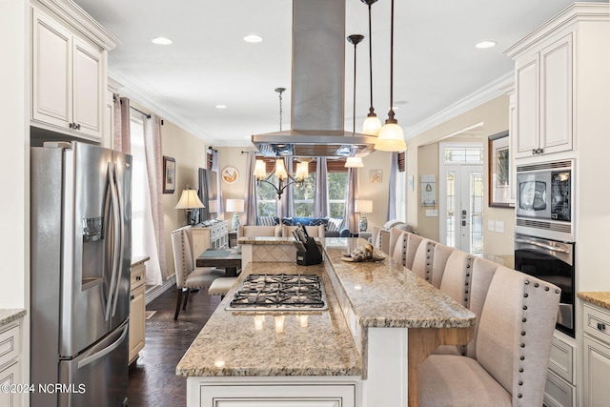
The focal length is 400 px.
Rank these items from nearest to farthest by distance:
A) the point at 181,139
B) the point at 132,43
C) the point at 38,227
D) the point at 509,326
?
the point at 509,326 → the point at 38,227 → the point at 132,43 → the point at 181,139

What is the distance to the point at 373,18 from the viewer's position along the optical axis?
283 centimetres

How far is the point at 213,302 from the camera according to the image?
16.7 ft

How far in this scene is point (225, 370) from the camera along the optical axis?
1.25 m

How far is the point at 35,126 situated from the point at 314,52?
1580 millimetres

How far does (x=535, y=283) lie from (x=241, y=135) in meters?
7.48

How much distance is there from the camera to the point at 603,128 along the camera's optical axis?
2.24m

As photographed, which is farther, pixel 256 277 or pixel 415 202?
pixel 415 202

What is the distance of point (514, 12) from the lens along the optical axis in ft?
8.90

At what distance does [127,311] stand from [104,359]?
0.37 m

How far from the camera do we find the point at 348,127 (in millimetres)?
6863

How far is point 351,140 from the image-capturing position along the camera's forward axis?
7.47ft

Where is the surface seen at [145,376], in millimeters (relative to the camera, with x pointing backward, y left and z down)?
(-3025, 1217, 1323)

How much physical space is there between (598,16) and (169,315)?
4.61 meters

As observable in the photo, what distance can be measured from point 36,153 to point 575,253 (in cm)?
295

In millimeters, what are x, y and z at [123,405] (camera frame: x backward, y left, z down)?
(-2541, 1163, 1294)

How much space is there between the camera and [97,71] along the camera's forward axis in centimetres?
267

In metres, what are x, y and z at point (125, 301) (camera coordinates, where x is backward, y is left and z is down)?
(-2.57, 1.17, 0.64)

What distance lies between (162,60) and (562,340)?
150 inches

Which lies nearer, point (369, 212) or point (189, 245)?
point (189, 245)

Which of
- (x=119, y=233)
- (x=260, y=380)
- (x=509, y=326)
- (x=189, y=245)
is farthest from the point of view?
(x=189, y=245)

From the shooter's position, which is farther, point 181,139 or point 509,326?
point 181,139

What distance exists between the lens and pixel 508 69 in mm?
3934
